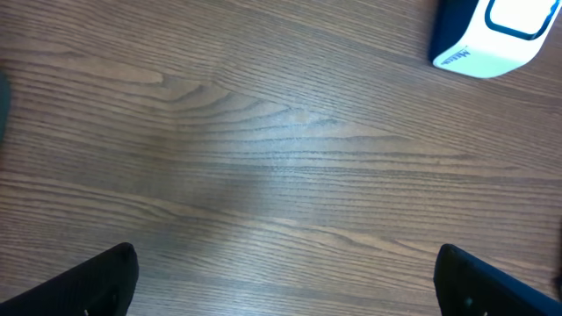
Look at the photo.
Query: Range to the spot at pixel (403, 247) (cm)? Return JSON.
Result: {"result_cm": 33.9}
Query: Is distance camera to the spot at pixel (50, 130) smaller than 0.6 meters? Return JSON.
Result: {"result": true}
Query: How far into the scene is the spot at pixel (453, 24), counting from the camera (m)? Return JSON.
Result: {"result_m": 0.305}
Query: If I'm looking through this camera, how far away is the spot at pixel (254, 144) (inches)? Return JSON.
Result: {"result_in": 11.9}
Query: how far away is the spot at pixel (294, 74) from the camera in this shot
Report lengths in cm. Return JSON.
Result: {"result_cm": 30.7}
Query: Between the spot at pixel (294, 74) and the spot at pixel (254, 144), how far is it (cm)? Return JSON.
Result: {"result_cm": 8.7}
